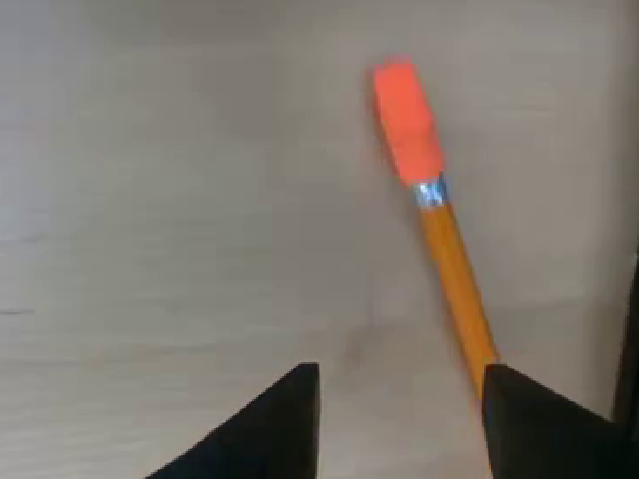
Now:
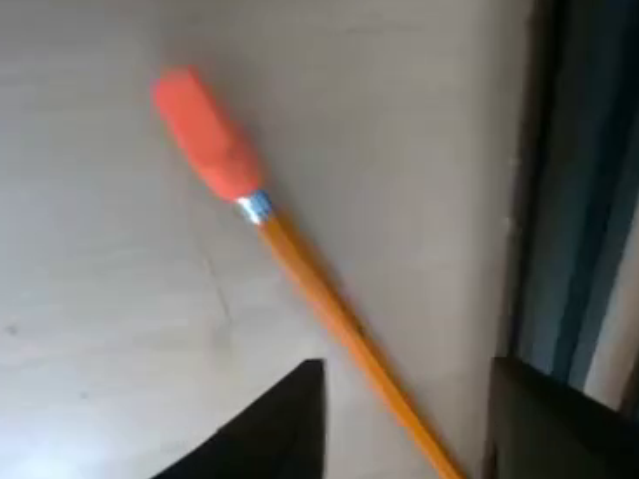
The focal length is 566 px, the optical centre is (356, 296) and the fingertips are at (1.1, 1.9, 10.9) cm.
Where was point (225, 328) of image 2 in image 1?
[364, 338]
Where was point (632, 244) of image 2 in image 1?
out of view
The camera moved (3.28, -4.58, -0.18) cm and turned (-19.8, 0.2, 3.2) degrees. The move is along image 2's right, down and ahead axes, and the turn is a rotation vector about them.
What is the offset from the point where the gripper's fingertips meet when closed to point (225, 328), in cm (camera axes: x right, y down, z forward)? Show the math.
Match in image 1: (364, 338)
Lens distortion: small
Without the rotation = (364, 338) rotated by (19.8, -0.2, -3.2) degrees = (359, 138)
Shift in y = 138 - 328 = -190 px
Pixels from centre = 138 - 296 = -158 px
Depth = (focal length * move down - pixels from centre * move ahead) / shift = (566 * (-4.58) - (-158) * (-0.18)) / (-190) = (-2592.28 - 28.44) / (-190) = -2620.72 / (-190) = 13.8 cm
Right of the camera = (x - centre x) * depth / focal length = (225 - 356) * 13.8 / 566 = -3.2 cm
Down from the camera = (y - centre y) * depth / focal length = (328 - 296) * 13.8 / 566 = 0.8 cm
Offset = (right, down, depth) - fingertips = (-3.2, 0.8, 13.8) - (1.1, 1.9, 10.9) = (-4.3, -1.1, 2.9) cm
Would closing now pinch that exact spot? no
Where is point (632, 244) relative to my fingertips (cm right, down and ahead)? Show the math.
Match in image 1: out of view, so can't triangulate
Depth: about 14.4 cm
Right of the camera = (x - centre x) * depth / focal length = (632 - 356) * 14.4 / 566 = 7.0 cm
Down from the camera = (y - centre y) * depth / focal length = (244 - 296) * 14.4 / 566 = -1.3 cm
Offset = (right, down, depth) - fingertips = (7.0, -1.3, 14.4) - (1.1, 1.9, 10.9) = (5.9, -3.2, 3.5) cm
Would closing now pinch that exact spot? no
